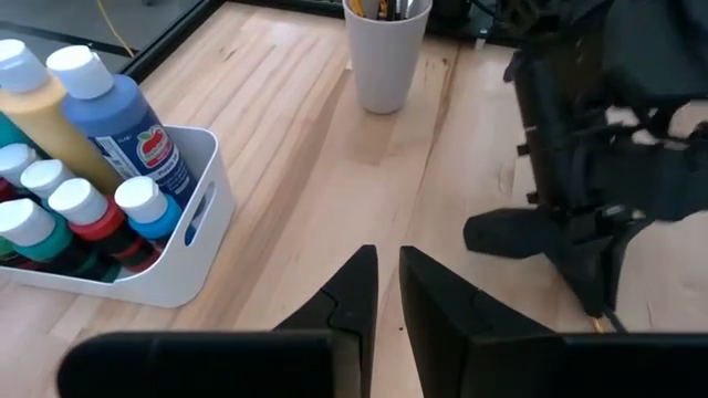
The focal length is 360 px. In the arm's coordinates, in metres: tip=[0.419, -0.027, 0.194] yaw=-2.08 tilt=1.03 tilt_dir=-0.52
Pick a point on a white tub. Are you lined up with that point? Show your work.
White tub: pixel (181, 265)
Where the gripper would land if lowered straight down: (367, 394)
Offset right in the picture ≈ -0.139 m
Offset up in the picture ≈ 0.076 m
Picture right, in the arm's axes = (cos(yaw), sin(yaw)) = (cos(-2.08), sin(-2.08)) = (-0.487, -0.873)
Picture up, in the arm's axes = (-sin(yaw), cos(yaw)) = (0.873, -0.487)
Move = offset right × picture right + offset up × picture up = -0.139 × (-0.487, -0.873) + 0.076 × (0.873, -0.487) = (0.134, 0.084) m
New position = tip + move = (0.419, -0.027) + (0.134, 0.084) = (0.553, 0.057) m
Length of the move = √(0.134² + 0.084²) = 0.158 m
Lined up (within 0.02 m)? 0.158 ≥ 0.02, so no
